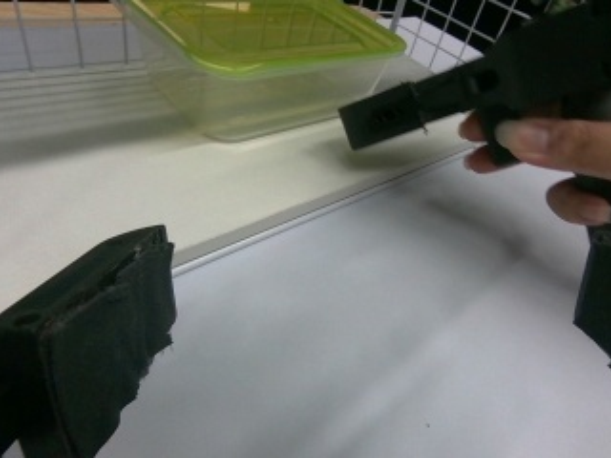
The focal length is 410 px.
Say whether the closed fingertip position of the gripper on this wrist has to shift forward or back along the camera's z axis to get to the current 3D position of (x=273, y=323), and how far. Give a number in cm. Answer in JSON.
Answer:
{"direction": "forward", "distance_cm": 6.0}

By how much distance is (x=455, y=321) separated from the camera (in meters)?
0.191

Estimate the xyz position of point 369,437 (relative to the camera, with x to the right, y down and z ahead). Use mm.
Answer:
(23, 74, 145)

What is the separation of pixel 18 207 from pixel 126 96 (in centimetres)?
10.0

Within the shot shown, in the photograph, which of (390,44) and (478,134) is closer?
(478,134)

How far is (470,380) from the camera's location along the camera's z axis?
0.169m

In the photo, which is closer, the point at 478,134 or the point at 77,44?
the point at 478,134

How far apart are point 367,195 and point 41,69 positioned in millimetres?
199

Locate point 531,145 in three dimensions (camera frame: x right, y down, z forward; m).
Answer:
(0.097, -0.036, 0.170)

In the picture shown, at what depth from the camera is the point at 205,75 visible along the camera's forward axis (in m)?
0.190

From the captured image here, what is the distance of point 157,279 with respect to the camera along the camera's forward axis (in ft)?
0.277

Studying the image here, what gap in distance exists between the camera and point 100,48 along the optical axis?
0.898ft

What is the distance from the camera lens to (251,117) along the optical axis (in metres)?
0.223

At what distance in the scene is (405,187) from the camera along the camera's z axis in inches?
10.38

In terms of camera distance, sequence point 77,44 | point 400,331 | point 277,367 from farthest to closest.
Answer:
point 77,44 > point 400,331 > point 277,367

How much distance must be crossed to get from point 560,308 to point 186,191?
202 millimetres

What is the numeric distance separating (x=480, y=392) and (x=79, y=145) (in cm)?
21.2

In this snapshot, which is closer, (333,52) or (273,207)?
(273,207)

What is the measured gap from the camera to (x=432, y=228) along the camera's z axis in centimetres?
24.0

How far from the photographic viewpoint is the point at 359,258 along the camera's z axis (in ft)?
0.686

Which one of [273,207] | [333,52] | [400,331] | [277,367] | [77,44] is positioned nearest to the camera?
[277,367]

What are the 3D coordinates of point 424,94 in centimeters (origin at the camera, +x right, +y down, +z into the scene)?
(5.6, -6.3, 19.0)

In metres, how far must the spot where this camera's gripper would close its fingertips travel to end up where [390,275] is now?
0.098

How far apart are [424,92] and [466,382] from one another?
131mm

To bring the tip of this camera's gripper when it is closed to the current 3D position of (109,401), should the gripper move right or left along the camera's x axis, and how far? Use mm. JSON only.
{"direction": "left", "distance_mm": 51}

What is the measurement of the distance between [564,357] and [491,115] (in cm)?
12.0

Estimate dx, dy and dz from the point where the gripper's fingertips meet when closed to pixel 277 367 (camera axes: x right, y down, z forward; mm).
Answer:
(-29, 46, 47)
